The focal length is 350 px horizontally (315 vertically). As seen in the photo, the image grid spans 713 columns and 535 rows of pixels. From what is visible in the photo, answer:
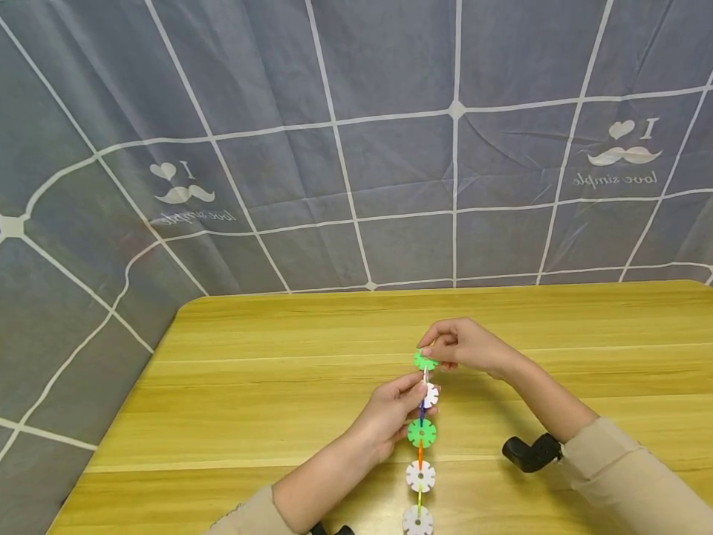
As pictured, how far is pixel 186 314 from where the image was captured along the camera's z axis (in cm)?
66.9

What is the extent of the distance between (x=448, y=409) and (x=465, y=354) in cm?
13.5

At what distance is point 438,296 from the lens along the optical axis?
2.113ft

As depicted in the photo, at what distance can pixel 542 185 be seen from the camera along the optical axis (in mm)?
502

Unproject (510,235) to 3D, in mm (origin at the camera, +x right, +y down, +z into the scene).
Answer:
(257, -59, 565)

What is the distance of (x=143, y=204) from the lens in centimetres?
53.7

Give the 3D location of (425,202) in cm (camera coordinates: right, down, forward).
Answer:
(10.6, -11.0, 52.9)

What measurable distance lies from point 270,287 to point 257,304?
0.143 ft

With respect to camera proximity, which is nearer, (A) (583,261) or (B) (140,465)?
(B) (140,465)

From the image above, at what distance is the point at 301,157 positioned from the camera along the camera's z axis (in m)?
0.488

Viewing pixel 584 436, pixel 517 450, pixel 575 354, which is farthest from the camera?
pixel 575 354

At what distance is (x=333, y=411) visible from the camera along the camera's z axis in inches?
19.57

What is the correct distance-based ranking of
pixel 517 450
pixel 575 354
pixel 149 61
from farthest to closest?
pixel 575 354
pixel 149 61
pixel 517 450

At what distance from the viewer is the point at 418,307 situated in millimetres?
634

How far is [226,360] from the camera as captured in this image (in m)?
0.582

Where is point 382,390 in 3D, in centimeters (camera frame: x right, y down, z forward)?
(3.0, 15.9, 40.9)

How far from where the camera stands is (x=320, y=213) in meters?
0.552

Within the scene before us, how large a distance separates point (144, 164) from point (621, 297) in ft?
2.600

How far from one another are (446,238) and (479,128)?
19.8cm

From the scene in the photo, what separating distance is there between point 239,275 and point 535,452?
53.2cm

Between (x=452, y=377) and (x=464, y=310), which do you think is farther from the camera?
(x=464, y=310)

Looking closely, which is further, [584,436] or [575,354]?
[575,354]

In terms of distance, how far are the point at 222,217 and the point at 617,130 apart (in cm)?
57.3
